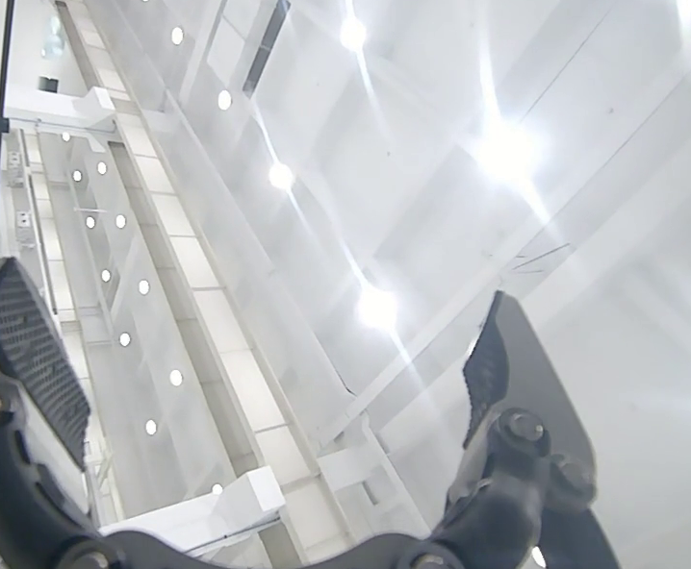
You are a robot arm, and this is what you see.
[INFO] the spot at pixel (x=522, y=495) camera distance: 7.9 cm
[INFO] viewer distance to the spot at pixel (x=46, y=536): 6.5 cm
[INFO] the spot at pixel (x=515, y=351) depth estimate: 10.4 cm
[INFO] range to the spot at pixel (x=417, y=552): 6.8 cm
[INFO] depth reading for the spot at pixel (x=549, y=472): 8.4 cm
